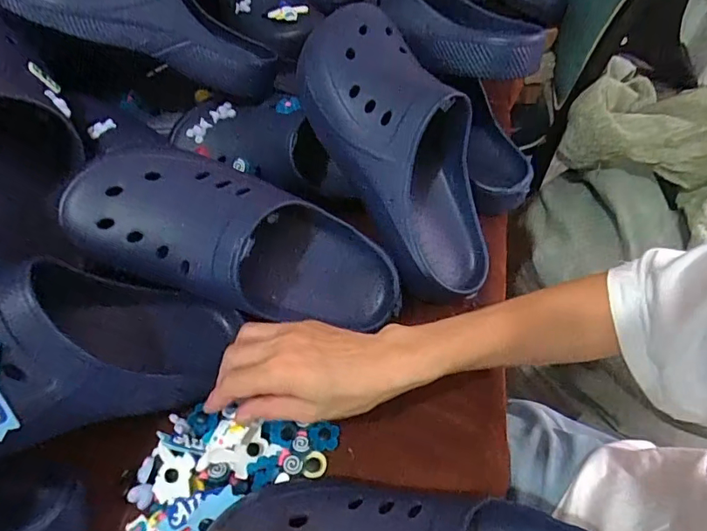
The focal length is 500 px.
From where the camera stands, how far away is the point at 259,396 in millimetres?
354

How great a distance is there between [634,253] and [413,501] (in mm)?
566

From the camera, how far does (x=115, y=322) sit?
1.335 feet

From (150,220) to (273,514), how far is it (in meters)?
0.235

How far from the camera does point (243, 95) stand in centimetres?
51.2

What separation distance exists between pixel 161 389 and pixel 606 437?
46.9 cm

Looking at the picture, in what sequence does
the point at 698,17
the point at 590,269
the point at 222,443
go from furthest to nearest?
the point at 698,17, the point at 590,269, the point at 222,443

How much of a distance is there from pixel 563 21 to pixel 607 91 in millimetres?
160

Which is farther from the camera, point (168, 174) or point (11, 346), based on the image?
point (168, 174)

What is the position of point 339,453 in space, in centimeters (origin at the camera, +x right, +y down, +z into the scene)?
(-1.2, 15.4, 40.7)

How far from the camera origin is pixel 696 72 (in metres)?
2.005

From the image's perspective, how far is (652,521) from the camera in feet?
1.303

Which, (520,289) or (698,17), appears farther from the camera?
(698,17)

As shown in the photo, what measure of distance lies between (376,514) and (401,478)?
3.26 inches

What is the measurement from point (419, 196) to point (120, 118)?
31.3 cm

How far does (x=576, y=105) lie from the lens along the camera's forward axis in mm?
863

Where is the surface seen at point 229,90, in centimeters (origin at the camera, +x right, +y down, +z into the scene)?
(-12.7, -18.0, 50.8)

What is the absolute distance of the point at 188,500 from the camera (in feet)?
1.188

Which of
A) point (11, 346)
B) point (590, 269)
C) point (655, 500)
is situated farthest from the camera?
point (590, 269)

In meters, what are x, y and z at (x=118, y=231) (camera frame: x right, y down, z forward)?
(-0.183, -0.027, 0.386)

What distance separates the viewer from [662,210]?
2.355ft

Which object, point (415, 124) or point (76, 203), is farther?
point (415, 124)

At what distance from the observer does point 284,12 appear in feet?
2.305
